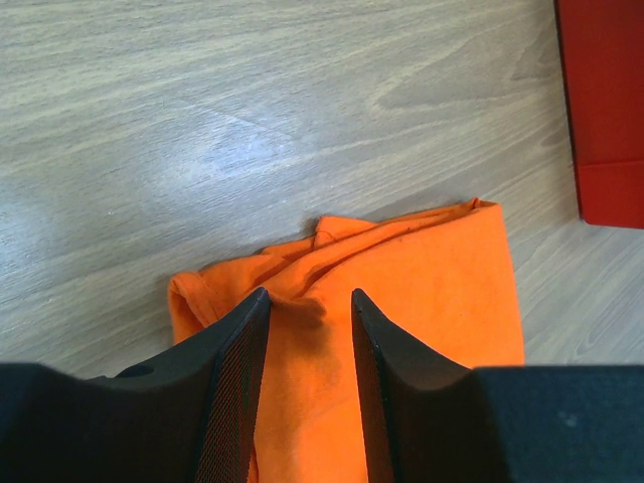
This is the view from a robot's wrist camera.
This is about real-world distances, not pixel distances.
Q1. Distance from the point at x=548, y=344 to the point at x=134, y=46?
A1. Estimated: 0.383 metres.

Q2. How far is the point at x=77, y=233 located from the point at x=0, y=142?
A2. Just about 0.041 metres.

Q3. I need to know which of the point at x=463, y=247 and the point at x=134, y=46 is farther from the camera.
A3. It's the point at x=463, y=247.

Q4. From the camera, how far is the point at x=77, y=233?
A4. 0.156 metres from the camera.

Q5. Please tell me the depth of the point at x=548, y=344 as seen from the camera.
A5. Roughly 0.355 metres from the viewpoint.

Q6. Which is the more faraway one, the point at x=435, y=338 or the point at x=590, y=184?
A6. It's the point at x=590, y=184.

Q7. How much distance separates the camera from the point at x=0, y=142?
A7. The depth is 0.141 metres.

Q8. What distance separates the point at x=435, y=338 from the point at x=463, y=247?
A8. About 0.058 metres, straight-line.

